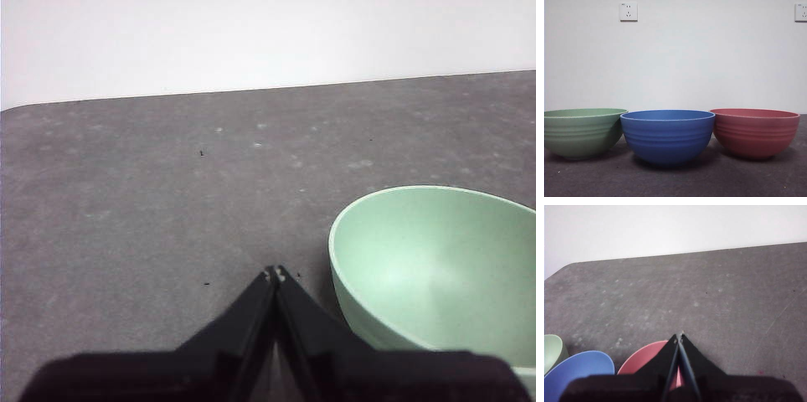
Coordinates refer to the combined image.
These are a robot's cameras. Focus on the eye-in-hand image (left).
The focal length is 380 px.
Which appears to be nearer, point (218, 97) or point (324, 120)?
point (324, 120)

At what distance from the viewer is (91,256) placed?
334 mm

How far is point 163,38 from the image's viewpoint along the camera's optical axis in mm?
676

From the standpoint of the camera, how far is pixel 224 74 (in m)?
0.731

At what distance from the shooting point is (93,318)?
0.276m

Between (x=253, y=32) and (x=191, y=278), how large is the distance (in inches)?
21.24

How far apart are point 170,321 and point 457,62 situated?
805mm

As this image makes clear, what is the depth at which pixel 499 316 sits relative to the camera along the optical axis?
25.2 centimetres

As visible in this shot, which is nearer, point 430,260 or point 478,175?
point 430,260

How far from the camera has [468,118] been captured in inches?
23.73

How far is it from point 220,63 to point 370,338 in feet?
2.098

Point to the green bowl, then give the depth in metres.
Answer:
(435, 260), 0.287 metres

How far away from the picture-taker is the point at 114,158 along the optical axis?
500mm

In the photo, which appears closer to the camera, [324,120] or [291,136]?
[291,136]

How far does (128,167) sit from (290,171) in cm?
20.2

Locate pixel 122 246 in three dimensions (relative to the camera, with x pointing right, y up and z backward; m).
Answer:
(-0.137, -0.041, -0.344)

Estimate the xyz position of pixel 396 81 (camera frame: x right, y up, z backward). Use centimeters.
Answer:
(25.3, 25.0, -79.3)

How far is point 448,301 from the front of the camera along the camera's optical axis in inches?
10.89
